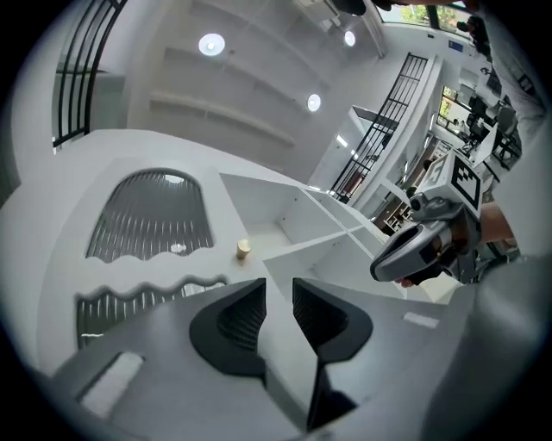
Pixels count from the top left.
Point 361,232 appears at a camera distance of 2.0 ft.
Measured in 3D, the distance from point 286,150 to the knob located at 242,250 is 17.6 ft.
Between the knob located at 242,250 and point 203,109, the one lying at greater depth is point 203,109.
